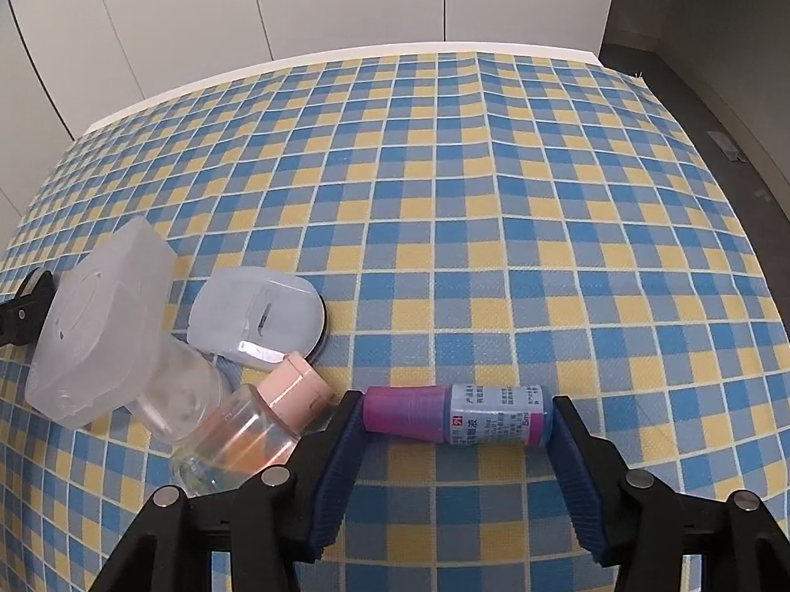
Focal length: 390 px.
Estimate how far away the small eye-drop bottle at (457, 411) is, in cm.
11.1
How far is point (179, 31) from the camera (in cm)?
63.8
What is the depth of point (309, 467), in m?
0.074
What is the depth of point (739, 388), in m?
0.116
